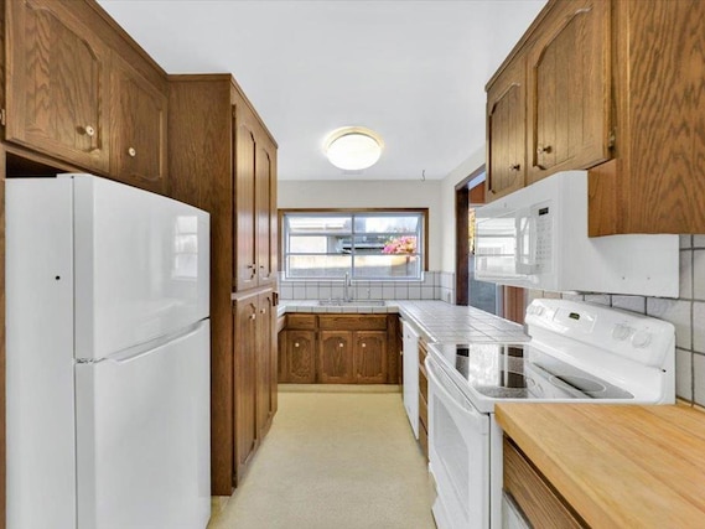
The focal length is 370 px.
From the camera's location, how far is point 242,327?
6.49 feet

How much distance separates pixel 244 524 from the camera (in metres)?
1.79

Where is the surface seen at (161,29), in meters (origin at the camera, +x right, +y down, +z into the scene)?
(-0.77, -0.94, 1.47)

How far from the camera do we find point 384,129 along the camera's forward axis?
265cm

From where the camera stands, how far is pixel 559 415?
1001mm

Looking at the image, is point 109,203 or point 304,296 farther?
point 304,296

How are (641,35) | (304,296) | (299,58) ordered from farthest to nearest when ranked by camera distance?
(304,296)
(299,58)
(641,35)

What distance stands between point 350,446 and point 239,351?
3.81ft

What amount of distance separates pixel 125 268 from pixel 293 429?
2123mm

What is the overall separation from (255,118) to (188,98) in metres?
0.49

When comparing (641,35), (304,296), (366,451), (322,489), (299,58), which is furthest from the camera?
(304,296)

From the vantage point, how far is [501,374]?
4.57 ft

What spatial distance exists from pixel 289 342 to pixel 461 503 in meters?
2.51

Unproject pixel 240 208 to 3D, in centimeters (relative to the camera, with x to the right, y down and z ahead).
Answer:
(-58, -29, 193)

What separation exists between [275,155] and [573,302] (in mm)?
2228

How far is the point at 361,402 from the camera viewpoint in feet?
10.9

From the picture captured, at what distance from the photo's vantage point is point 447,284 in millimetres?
3838

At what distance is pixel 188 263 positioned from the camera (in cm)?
147

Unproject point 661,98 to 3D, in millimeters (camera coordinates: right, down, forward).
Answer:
(784, -422, 954)

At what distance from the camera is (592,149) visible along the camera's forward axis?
1048mm

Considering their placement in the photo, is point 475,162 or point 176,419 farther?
point 475,162

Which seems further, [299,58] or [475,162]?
[475,162]

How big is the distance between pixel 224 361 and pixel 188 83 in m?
1.38
